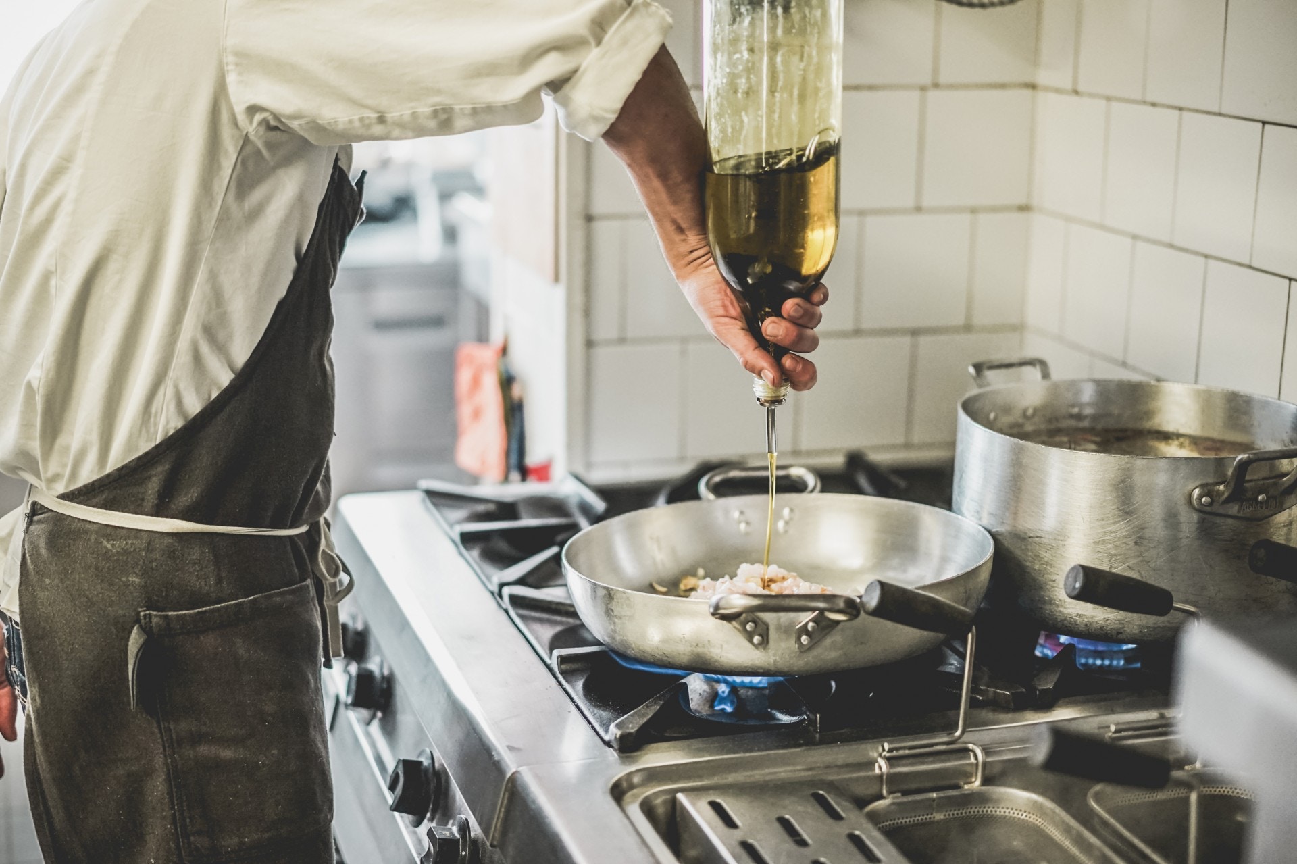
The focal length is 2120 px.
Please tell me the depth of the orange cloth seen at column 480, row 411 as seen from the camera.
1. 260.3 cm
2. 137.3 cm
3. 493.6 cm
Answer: 1
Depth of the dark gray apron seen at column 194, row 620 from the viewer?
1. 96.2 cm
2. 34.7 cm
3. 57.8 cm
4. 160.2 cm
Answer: 4
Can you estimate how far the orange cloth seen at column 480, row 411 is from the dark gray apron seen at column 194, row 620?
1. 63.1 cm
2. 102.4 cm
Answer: 2
